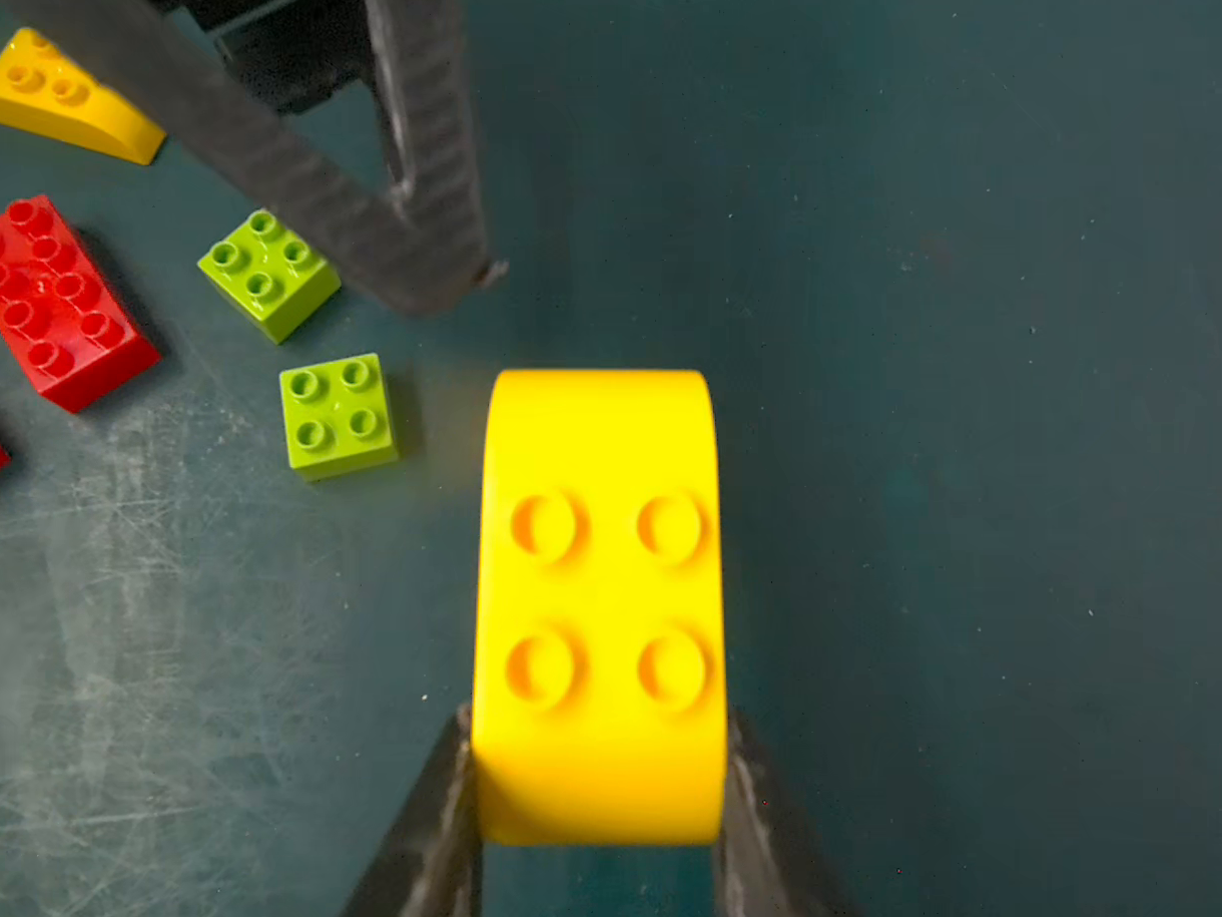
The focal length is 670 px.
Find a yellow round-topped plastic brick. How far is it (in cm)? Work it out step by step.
Pixel: (602, 638)
Edge pixels: (478, 607), (721, 607)
Apparent span = 721 - 478 = 243 px
Real span: about 3.1 cm
Depth = focal length * real span / apparent span = 670 * 3.1 / 243 = 8.5 cm
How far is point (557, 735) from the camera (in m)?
0.083
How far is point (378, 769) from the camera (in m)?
0.211
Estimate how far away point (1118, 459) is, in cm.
29.5
